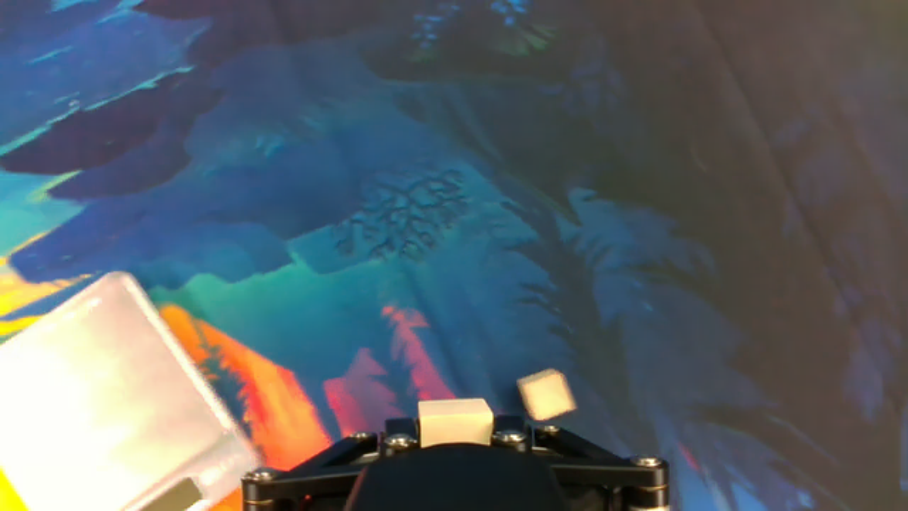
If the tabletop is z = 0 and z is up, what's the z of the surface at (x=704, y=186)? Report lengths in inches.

0.0 inches

